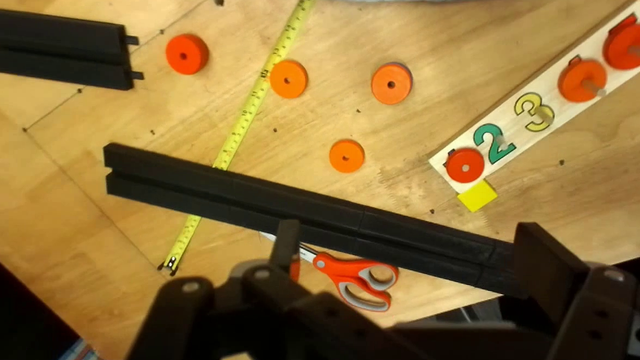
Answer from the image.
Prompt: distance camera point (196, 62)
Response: approx. 39.2 centimeters

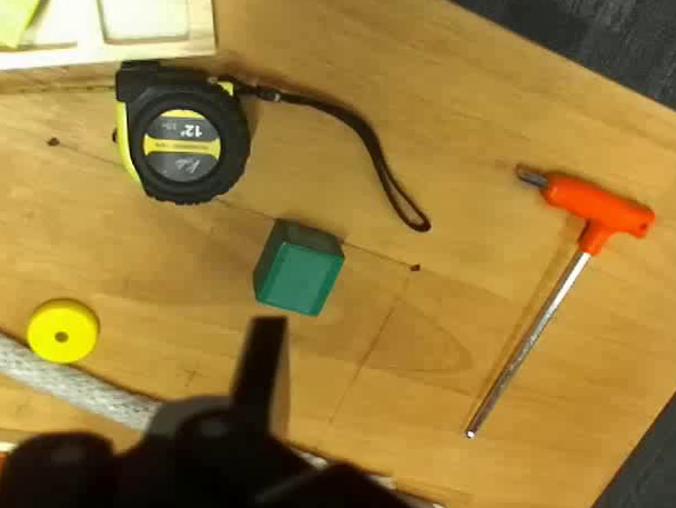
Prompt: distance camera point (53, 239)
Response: approx. 43.6 centimeters

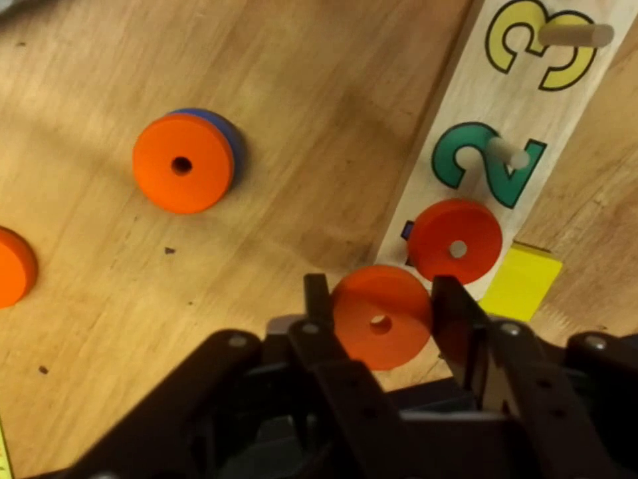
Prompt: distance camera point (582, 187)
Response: approx. 21.7 centimeters

